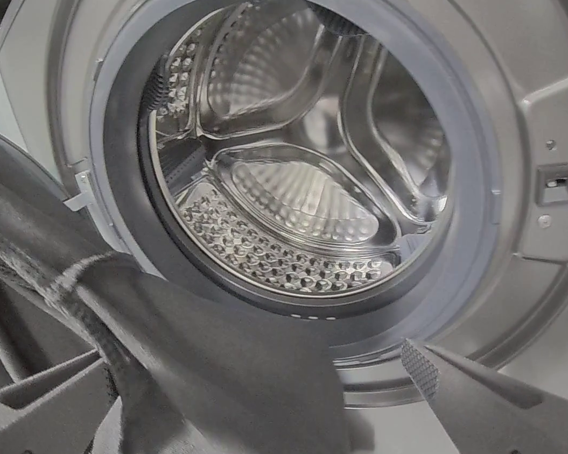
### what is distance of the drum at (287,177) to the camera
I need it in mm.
Around 514 millimeters.

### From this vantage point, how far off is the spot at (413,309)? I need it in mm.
Around 197 millimeters.

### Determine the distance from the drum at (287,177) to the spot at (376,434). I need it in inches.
Around 16.7 inches.

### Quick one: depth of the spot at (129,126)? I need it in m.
Around 0.239 meters.

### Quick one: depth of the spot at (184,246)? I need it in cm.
Around 33.3 centimeters.

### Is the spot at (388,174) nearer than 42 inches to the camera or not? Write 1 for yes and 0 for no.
1

